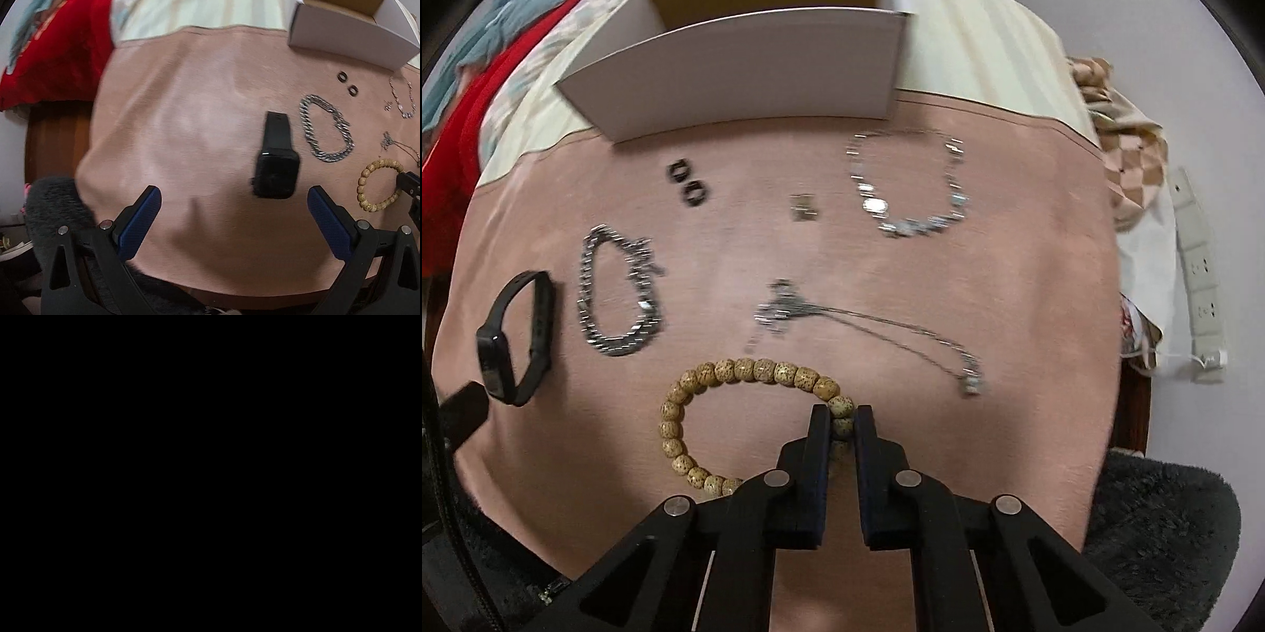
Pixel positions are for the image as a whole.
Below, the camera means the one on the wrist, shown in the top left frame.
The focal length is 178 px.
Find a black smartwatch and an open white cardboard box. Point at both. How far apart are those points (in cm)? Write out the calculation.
Black smartwatch: at (276, 166), depth ≈ 12.0 cm
Open white cardboard box: at (348, 33), depth ≈ 14.0 cm
Gap across the image ≈ 16.2 cm
Depth gap = 14.0 - 12.0 = 2.0 cm
Distance = √(gap across the image² + depth gap²) = √(16.2² + 2.0²) = 16.3 cm
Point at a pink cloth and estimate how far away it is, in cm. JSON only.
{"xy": [189, 117], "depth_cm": 17.9}
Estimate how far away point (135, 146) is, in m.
0.175
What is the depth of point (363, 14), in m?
0.189
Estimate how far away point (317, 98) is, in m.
0.174
